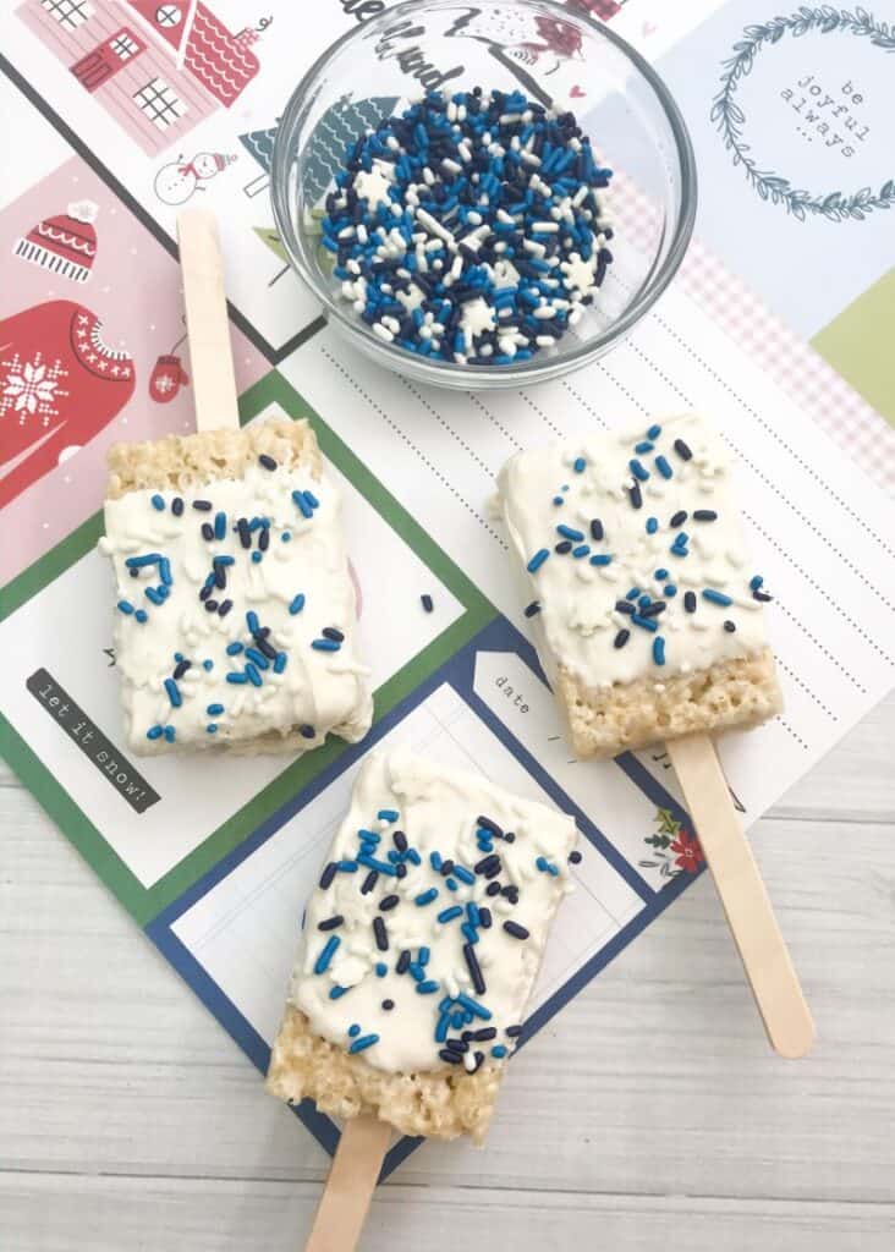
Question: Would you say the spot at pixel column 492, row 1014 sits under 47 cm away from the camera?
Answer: yep

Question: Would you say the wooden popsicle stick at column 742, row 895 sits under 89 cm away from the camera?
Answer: yep

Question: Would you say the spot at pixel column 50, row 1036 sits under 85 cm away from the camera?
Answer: yep

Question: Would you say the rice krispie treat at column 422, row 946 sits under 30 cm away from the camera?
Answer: nope

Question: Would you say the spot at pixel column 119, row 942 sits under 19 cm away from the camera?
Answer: nope

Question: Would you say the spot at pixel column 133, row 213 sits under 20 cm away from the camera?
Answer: nope

